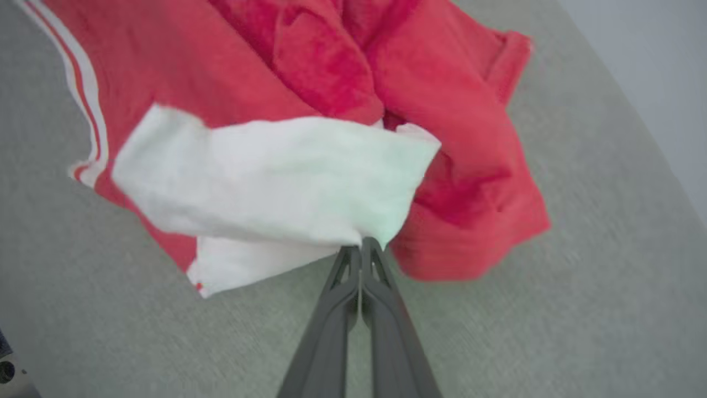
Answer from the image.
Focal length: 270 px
<question>What's the camera's distance to pixel <412, 231> in centimetres? Digits only.</question>
<answer>14.1</answer>
<question>Let me check the distance from pixel <457, 180> to pixel <599, 115>. I need it in centimetres. Digits only.</question>
<answer>16.5</answer>
<question>distance from camera to pixel <521, 97> in centimetres? Digits only.</question>
<answer>19.3</answer>
<question>What's the camera depth reading for pixel <636, 109> in centimetres? Digits only.</question>
<answer>21.9</answer>
<question>How far is pixel <521, 97> to pixel <636, 109> in centimetres? Digits only.</question>
<answer>12.0</answer>
<question>How much farther than pixel <457, 180> is pixel <633, 92> from the camera in centimetres? Digits only.</question>
<answer>8.4</answer>
<question>Pixel <412, 231> to pixel <633, 92>, how far in centimetres? Digits only.</question>
<answer>25.2</answer>
